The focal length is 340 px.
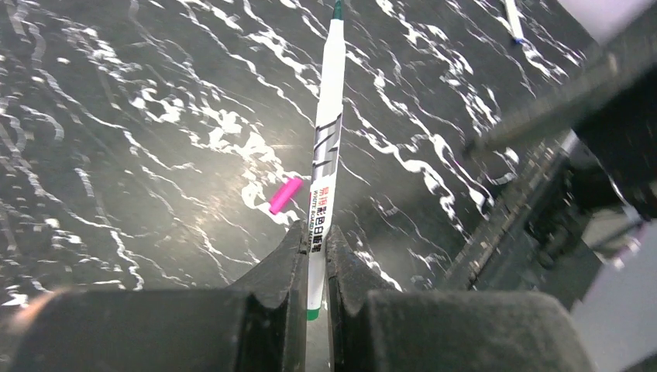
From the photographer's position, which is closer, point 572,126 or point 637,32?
point 637,32

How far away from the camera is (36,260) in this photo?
0.264 meters

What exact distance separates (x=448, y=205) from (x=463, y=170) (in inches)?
1.91

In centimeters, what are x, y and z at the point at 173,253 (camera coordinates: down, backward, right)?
(5.6, -29.2, -13.0)

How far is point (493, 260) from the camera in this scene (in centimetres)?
38.1

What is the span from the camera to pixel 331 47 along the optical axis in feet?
0.393

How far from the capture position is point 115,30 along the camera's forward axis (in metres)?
0.316

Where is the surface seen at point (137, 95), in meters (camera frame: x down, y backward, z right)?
(-0.087, -0.309, -0.172)

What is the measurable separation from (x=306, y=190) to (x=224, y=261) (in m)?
0.102

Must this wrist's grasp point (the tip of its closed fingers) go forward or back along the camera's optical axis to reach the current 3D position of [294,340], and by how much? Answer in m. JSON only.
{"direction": "back", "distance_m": 0.084}

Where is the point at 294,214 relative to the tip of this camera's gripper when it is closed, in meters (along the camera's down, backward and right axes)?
(0.007, -0.177, -0.025)

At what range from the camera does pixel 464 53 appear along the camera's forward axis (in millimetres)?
427

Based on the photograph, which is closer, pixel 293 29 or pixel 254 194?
pixel 254 194

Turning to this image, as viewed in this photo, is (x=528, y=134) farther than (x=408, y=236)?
No

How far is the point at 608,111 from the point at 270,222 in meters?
0.255

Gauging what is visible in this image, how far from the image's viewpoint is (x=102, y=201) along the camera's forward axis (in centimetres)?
28.5

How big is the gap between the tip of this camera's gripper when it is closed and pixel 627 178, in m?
0.144

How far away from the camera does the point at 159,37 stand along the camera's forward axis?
32.6 centimetres

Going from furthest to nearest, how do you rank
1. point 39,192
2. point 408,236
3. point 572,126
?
1. point 408,236
2. point 39,192
3. point 572,126

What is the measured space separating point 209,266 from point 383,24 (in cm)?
33.5

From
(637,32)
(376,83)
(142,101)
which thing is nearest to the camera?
(637,32)

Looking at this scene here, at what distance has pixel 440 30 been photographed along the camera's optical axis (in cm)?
42.4

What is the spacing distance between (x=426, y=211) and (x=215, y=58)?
273mm

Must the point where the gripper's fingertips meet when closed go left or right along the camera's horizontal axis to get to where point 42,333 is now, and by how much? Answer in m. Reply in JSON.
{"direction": "left", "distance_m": 0.024}

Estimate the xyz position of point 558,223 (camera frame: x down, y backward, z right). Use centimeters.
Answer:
(4.2, -40.8, 29.1)

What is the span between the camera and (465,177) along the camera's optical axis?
0.390 m

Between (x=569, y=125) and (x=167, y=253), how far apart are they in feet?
0.970
